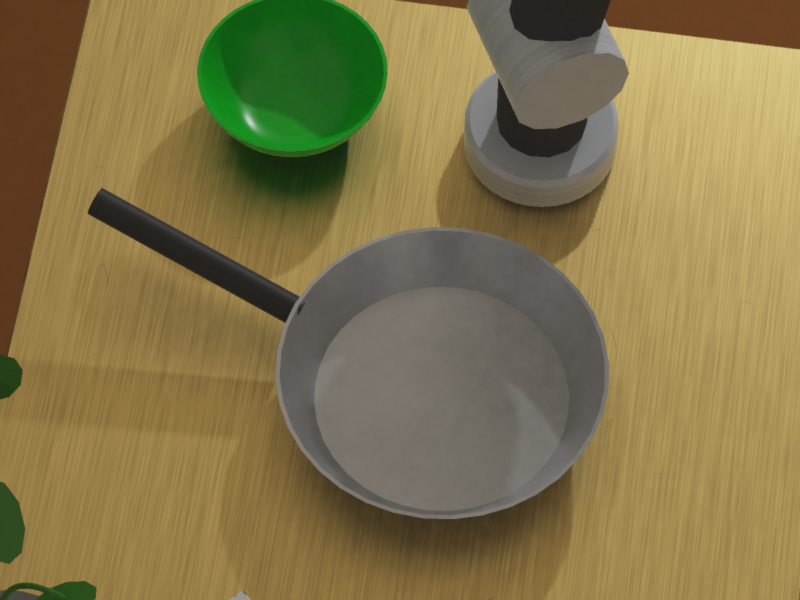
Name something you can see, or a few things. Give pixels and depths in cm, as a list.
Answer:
- bowl [292,75]: 265.1 cm

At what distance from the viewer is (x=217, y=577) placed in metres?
2.44

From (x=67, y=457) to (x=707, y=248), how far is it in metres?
0.50

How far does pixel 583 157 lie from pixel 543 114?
95 millimetres

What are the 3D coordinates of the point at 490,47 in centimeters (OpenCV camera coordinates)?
(6.5, -18.3, 249.1)

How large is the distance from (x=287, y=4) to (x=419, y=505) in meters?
0.42

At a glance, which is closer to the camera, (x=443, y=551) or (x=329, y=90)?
(x=443, y=551)

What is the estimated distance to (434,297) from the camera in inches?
100.49

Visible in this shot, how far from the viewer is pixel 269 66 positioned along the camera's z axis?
8.706ft

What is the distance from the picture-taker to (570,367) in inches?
99.06

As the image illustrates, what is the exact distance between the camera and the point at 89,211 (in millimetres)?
2516

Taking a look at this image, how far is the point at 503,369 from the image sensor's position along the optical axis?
2522 millimetres

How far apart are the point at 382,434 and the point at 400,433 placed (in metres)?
0.01

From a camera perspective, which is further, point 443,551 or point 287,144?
point 287,144

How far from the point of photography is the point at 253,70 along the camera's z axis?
2.65 m

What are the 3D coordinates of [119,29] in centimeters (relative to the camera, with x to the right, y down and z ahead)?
(-21.8, -21.0, 267.7)

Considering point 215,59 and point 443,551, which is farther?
point 215,59

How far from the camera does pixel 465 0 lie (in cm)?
378.4
